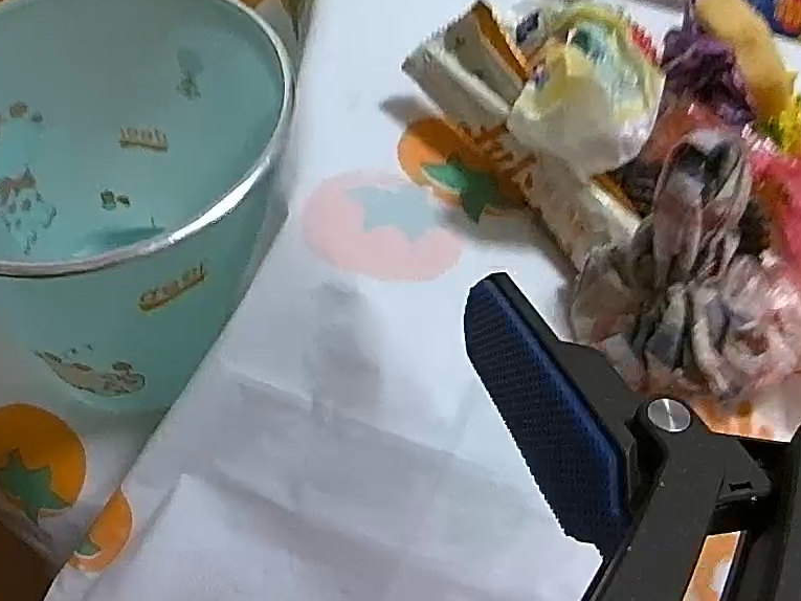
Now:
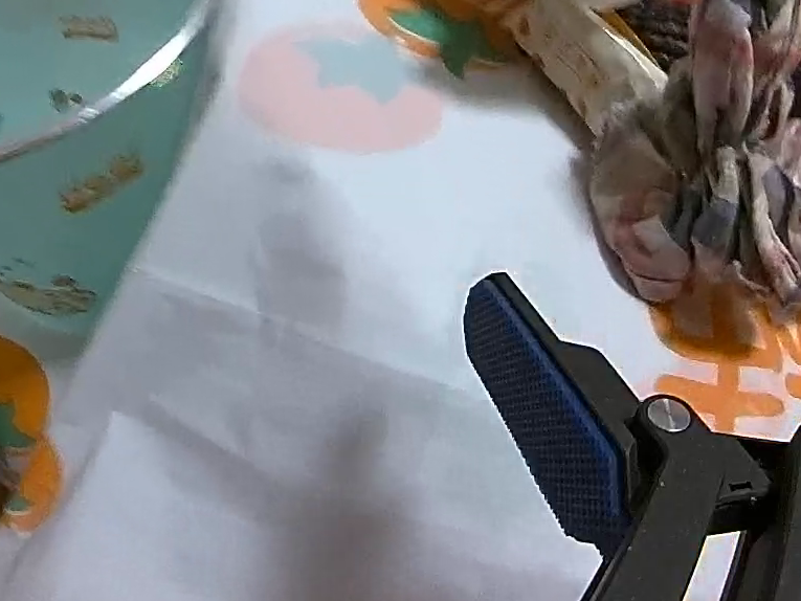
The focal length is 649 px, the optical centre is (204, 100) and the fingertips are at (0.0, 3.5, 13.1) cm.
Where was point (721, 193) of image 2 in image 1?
[669, 318]
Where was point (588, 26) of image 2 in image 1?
[579, 186]
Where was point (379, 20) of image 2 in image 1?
[414, 172]
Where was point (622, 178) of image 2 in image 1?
[596, 305]
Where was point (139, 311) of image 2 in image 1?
[214, 395]
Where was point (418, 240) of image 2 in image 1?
[437, 347]
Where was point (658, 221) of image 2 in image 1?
[621, 337]
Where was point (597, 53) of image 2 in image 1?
[584, 208]
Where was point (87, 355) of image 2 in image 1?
[162, 428]
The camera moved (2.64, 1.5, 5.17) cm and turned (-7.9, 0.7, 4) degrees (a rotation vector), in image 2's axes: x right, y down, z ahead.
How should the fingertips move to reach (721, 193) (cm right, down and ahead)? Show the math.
In image 1: (669, 318)
Lens distortion: too large to triangulate
Depth by eye: about 12.5 cm
Right of the camera: about 13.2 cm
Down from the camera: about 2.4 cm
From the fingertips = (right, down, depth) - fingertips = (13.2, 2.4, 12.5) - (0.0, 3.5, 13.1) = (13.2, -1.1, -0.6) cm
If I closed now, would that point be between the fingertips? no
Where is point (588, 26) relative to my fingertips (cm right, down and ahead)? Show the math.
In image 1: (579, 186)
Lens distortion: too large to triangulate
Depth by eye: about 17.4 cm
Right of the camera: about 11.9 cm
Down from the camera: about -2.3 cm
From the fingertips = (right, down, depth) - fingertips = (11.9, -2.3, 17.4) - (0.0, 3.5, 13.1) = (11.9, -5.8, 4.3) cm
If I closed now, would that point be between the fingertips? no
